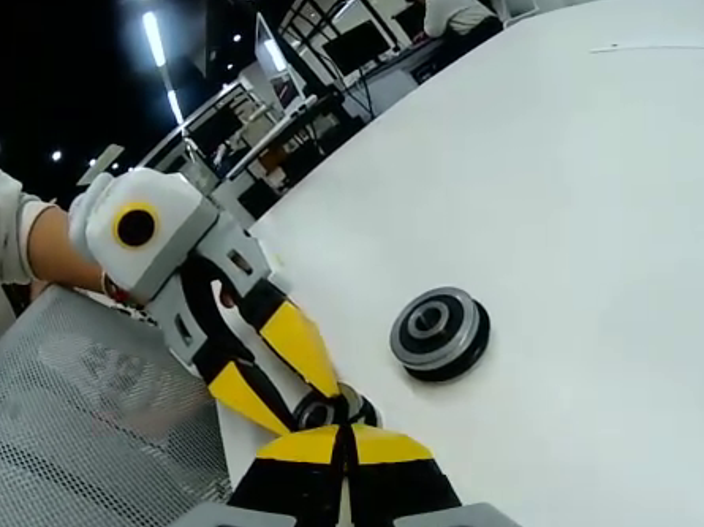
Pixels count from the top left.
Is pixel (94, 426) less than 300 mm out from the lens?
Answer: Yes.
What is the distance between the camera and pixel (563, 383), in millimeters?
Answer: 99 mm.
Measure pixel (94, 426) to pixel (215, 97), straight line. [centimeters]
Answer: 576.6 cm.
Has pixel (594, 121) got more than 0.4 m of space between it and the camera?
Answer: No.
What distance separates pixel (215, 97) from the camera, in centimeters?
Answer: 472.6 cm.
